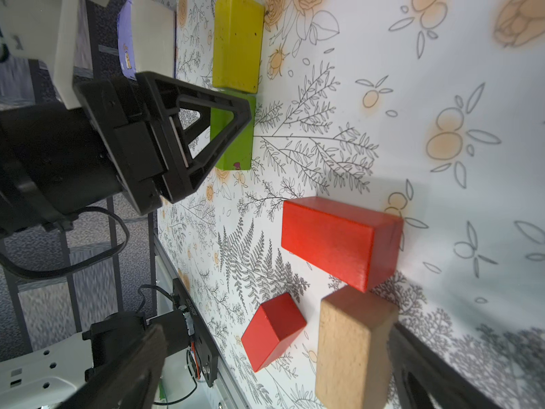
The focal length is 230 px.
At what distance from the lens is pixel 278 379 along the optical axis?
0.214 metres

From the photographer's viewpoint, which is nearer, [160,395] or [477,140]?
[477,140]

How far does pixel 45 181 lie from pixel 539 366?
223 millimetres

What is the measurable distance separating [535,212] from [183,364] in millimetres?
537

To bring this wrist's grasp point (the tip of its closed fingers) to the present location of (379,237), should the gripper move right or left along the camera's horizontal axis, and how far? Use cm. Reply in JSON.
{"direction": "right", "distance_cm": 4.6}

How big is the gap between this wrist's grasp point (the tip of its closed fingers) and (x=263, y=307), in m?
0.082

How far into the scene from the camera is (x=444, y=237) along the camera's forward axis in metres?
0.101

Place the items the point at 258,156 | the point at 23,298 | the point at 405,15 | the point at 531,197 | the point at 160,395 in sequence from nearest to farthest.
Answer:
the point at 531,197, the point at 405,15, the point at 258,156, the point at 160,395, the point at 23,298

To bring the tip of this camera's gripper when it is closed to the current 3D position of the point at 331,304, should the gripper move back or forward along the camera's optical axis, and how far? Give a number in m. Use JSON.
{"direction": "forward", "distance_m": 0.025}

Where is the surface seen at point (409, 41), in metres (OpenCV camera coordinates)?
(0.063, -0.070, 0.105)

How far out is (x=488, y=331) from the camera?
0.092 meters

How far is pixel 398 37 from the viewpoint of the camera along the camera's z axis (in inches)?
4.30

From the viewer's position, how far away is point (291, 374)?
19.7cm

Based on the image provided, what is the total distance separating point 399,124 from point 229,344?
0.298 meters

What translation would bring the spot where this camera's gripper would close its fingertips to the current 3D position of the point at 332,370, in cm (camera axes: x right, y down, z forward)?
(3.1, 3.1, 2.6)

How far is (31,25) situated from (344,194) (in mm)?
177

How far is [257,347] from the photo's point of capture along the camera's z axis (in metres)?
0.183

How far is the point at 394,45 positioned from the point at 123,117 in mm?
134

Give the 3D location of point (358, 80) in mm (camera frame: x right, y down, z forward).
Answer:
(47, -64, 127)

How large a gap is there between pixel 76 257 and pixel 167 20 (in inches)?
20.38

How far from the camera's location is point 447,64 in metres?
0.095

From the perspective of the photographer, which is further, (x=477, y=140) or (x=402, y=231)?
(x=402, y=231)

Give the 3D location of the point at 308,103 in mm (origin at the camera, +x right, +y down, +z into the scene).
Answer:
(25, -64, 156)

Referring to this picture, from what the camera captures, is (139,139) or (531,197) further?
(139,139)

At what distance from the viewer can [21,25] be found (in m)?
0.108

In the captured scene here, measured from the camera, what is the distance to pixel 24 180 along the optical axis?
10.8cm

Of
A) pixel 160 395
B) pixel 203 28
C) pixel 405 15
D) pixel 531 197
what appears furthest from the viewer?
pixel 160 395
